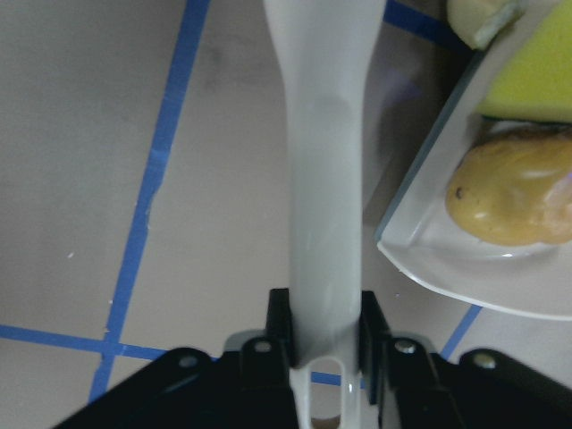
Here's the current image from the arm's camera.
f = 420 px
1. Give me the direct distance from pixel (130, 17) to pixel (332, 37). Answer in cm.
12
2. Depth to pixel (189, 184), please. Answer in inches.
9
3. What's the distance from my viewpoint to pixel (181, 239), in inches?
10
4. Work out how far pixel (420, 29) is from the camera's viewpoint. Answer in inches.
8
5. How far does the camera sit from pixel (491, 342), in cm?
32
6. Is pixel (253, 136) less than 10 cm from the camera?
No.
